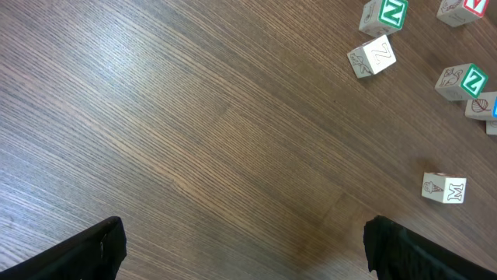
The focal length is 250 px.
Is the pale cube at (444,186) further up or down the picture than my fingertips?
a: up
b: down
a
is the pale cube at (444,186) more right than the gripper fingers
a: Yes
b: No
a
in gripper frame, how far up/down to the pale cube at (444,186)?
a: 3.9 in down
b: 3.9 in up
a
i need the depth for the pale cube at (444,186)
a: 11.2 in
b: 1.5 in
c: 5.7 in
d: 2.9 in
a
